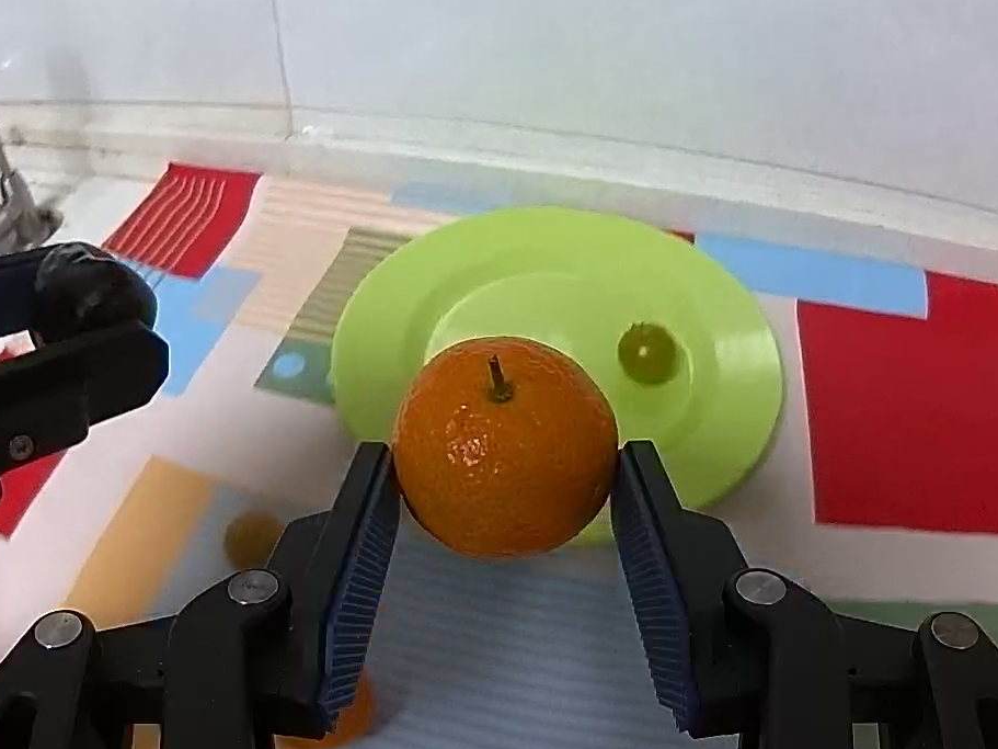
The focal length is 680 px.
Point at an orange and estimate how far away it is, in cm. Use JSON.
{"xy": [504, 442], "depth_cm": 10.8}
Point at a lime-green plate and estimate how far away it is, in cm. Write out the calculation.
Pixel: (564, 279)
Edge pixels: (350, 299), (782, 388)
Span in pixels = sqrt((782 - 350)^2 + (388 - 299)^2) = 441 px
Actual span: about 22.1 cm
Depth = focal length * actual span / span in pixels = 680 * 22.1 / 441 = 34.1 cm
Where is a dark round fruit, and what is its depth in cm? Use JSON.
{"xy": [84, 288], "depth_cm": 11.6}
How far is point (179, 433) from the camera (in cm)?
29.7
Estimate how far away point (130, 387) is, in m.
0.115
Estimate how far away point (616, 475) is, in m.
0.116
